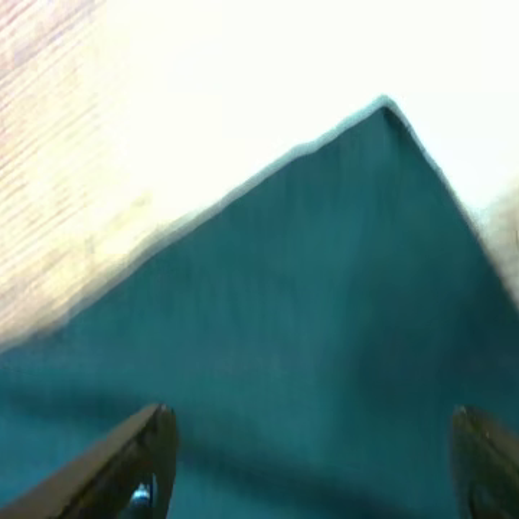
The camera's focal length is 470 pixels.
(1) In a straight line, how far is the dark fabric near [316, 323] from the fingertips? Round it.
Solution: About 4 in.
